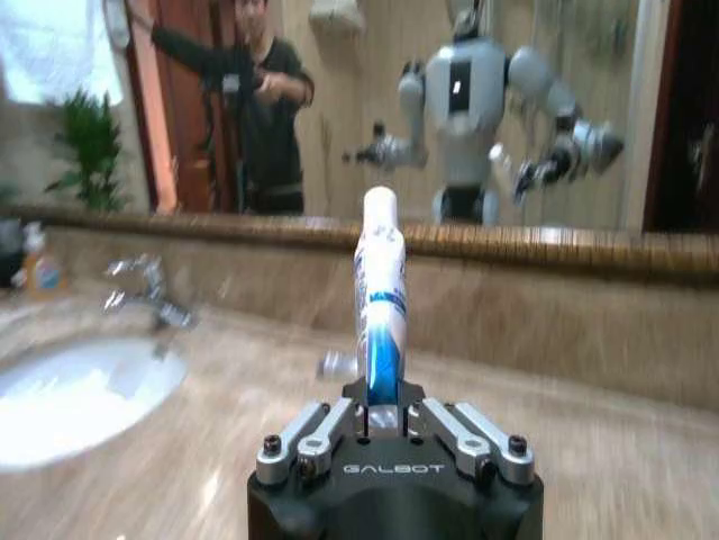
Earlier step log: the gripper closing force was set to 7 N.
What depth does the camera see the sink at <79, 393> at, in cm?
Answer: 64.4
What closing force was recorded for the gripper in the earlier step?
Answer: The recorded closing force was 7 N.
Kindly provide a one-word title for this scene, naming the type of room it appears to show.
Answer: Bathroom
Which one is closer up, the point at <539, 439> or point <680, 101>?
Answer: point at <539, 439>
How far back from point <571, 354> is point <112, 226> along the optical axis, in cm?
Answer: 49.1
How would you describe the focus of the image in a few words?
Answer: Sharp gripper, blurred background.
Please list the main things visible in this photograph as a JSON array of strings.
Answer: ["gripper", "white and blue tube", "sink", "faucet", "countertop", "mirror", "robot", "person", "plant", "towel", "pump bottle"]
